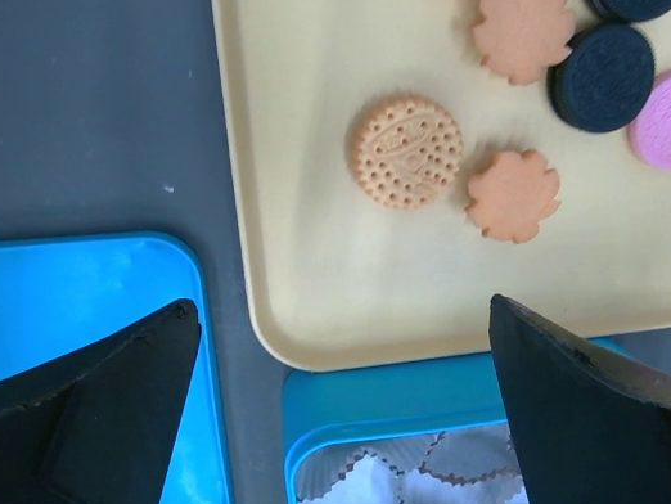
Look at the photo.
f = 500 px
Bucketing x into two bins where bin 0 is the left half, which does the flower-shaped orange cookie at pixel (521, 39) fall in, column 0 or column 1?
column 1
From the camera's view, which of left or right makes the statement 'the round dotted orange cookie at pixel (406, 148) lies to the ___ of the flower-shaped orange cookie at pixel (521, 39)' untrue?
right
